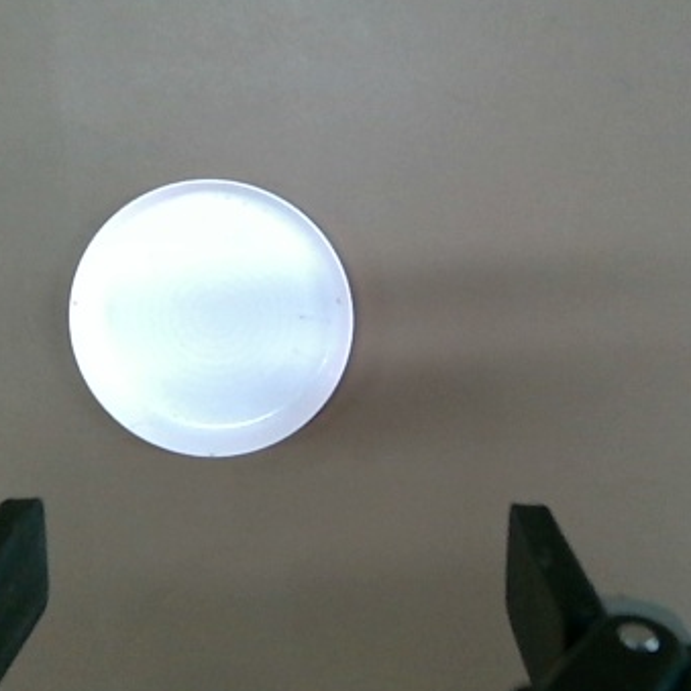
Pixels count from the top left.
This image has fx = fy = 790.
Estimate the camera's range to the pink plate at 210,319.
Roughly 53.0 cm
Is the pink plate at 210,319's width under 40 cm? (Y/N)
Y
